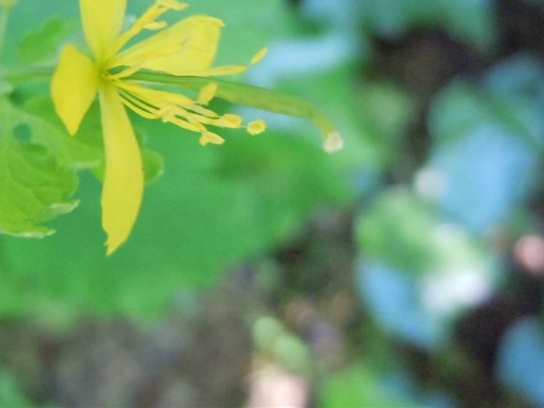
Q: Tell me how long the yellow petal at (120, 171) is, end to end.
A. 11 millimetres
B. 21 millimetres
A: A
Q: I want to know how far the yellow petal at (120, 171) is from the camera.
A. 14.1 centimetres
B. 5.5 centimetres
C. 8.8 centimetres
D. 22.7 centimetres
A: C
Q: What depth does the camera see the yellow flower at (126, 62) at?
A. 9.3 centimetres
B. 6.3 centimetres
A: A
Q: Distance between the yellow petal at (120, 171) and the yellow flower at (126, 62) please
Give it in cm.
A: 0.9 centimetres
